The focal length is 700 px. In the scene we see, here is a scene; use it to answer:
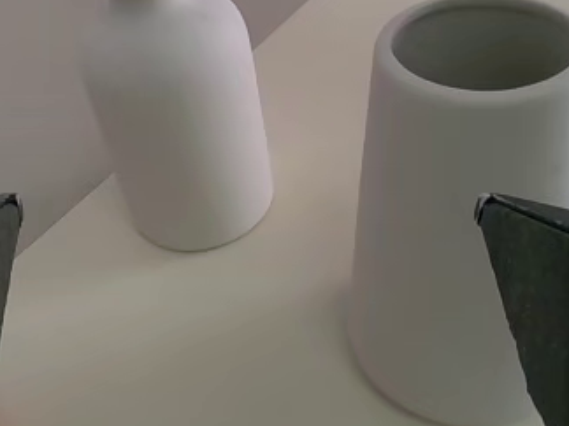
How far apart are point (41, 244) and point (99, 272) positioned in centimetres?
4.3

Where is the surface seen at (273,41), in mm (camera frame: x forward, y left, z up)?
(465, 7, 117)

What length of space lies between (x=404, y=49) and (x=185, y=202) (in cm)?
14.0

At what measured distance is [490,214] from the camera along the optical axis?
10.9 cm

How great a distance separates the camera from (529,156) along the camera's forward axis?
0.620 feet

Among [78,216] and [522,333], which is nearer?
[522,333]

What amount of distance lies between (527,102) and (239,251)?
0.595ft

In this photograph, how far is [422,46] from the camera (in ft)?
0.696

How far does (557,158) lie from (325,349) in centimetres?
13.1

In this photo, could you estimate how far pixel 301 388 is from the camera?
0.278 metres

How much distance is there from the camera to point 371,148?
0.214 metres

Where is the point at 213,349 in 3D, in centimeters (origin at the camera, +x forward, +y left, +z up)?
(29.6, 3.0, -5.9)

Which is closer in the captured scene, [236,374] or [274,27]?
[236,374]

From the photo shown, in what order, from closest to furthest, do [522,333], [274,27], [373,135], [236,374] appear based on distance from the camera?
[522,333]
[373,135]
[236,374]
[274,27]

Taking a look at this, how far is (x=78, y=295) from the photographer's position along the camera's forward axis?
327 mm

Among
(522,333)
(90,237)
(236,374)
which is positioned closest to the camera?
(522,333)

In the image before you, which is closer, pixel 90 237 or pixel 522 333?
pixel 522 333

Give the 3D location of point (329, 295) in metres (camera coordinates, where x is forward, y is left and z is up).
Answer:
(0.310, -0.019, -0.036)

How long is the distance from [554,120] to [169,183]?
17.0cm

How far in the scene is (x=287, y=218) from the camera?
0.346m

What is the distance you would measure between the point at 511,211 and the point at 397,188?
4.18 inches

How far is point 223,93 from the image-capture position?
0.945 feet

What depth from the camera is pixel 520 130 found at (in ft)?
0.601
